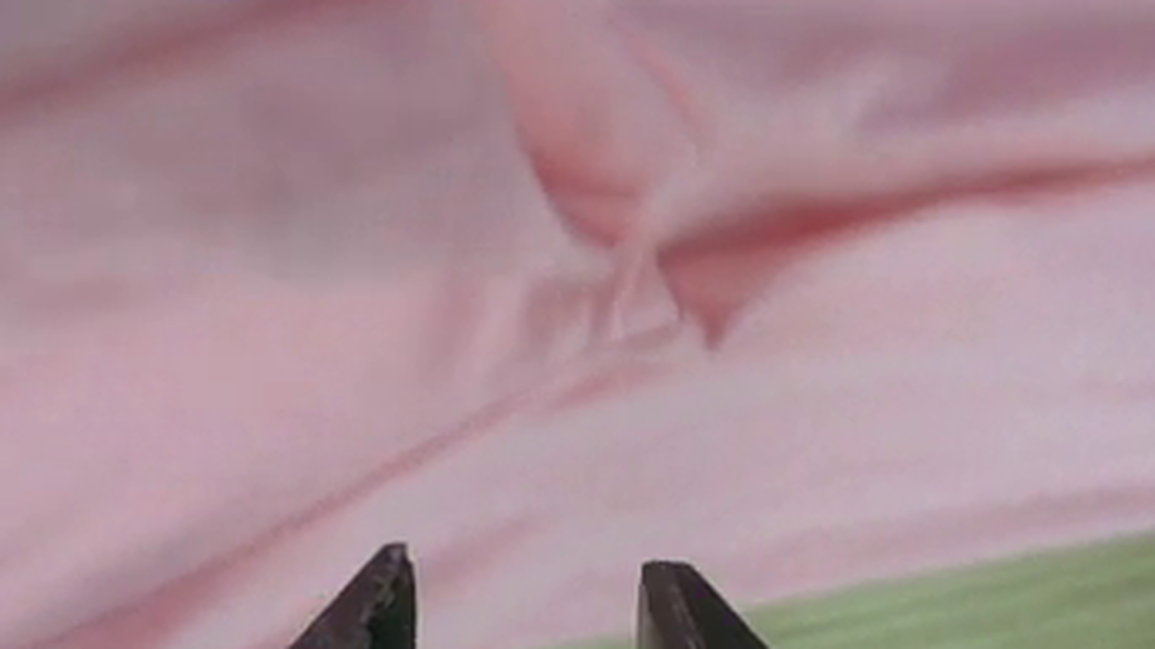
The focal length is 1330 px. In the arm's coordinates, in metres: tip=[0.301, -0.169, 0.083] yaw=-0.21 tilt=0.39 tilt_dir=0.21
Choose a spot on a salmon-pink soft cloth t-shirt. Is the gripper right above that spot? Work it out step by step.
Salmon-pink soft cloth t-shirt: pixel (160, 106)
Where the gripper would land: (367, 236)
Error right in the image ≈ -0.026 m
Error up in the image ≈ 0.027 m
Image right, in the arm's axes = (cos(yaw), sin(yaw)) = (cos(-0.21), sin(-0.21)) = (0.978, -0.208)
Image up, in the arm's axes = (-sin(yaw), cos(yaw)) = (0.208, 0.978)
Move = error right × image right + error up × image up = -0.026 × (0.978, -0.208) + 0.027 × (0.208, 0.978) = (-0.020, 0.032) m
Goal = tip + move = (0.301, -0.169) + (-0.020, 0.032) = (0.281, -0.137) m
Distance to move = √((-0.020)² + 0.032²) = 0.038 m
Lined up (within 0.02 m)? 0.038 ≥ 0.02, so no
